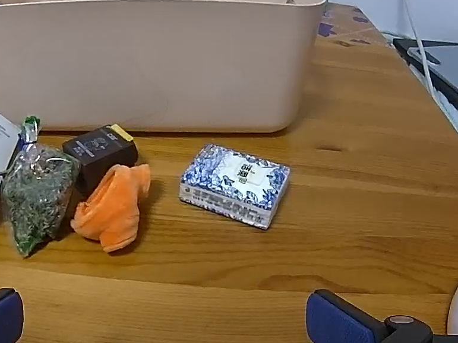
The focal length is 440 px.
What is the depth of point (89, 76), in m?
0.32
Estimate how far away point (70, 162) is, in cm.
28.5
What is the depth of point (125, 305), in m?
0.24
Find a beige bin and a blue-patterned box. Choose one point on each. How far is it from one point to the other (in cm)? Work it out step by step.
Beige bin: at (142, 40), depth ≈ 29.9 cm
Blue-patterned box: at (244, 187), depth ≈ 28.6 cm
Gap across the image ≈ 12.4 cm
Depth gap = 29.9 - 28.6 = 1.3 cm
Total distance = √(gap across the image² + depth gap²) = √(12.4² + 1.3²) = 12.5 cm
